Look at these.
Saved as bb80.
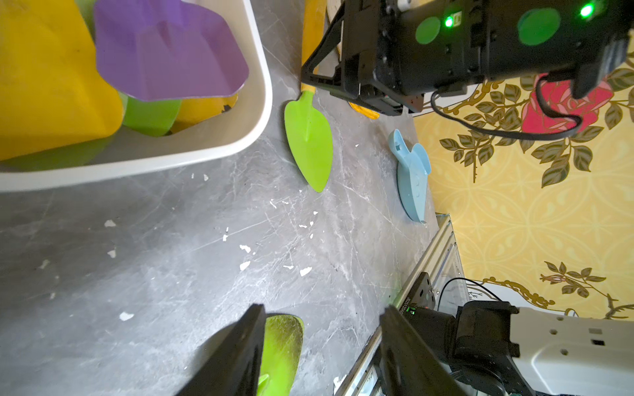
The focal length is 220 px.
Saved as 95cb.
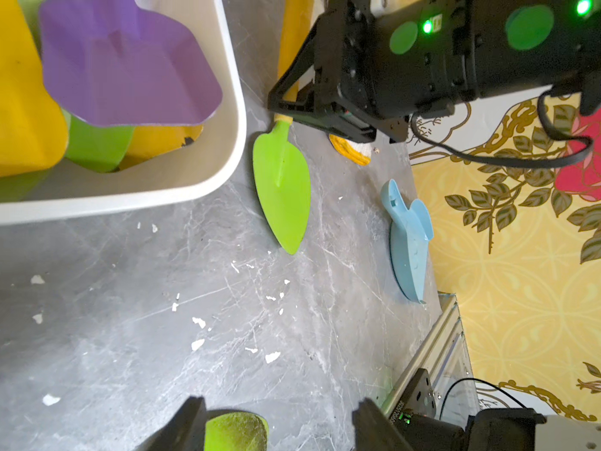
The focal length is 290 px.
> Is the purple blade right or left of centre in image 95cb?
Left
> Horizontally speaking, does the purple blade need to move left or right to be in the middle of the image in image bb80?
Right
